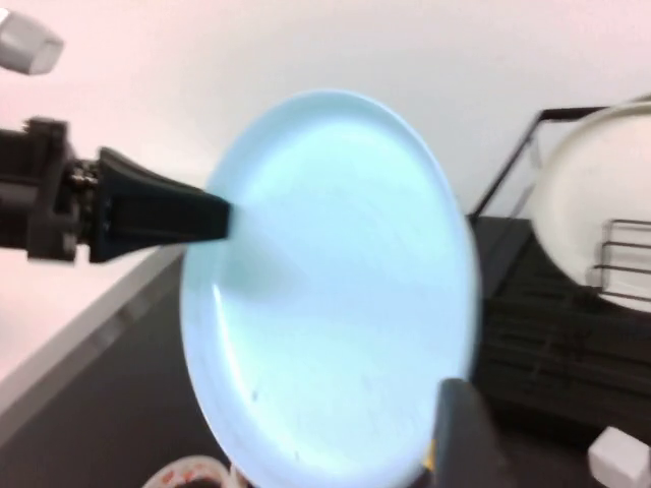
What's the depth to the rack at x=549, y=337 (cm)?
53.6 cm.
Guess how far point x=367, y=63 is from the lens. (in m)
0.711 m.
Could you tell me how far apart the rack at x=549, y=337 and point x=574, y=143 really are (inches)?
6.5 in.
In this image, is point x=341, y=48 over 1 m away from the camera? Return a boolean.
False
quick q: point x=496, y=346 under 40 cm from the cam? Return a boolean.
False
